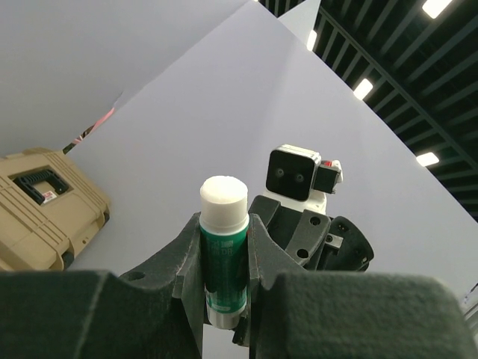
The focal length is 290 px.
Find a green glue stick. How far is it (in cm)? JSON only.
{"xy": [225, 217], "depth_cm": 10.7}
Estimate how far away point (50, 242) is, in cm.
50.0
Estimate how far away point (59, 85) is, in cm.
69.2
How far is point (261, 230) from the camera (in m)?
0.12
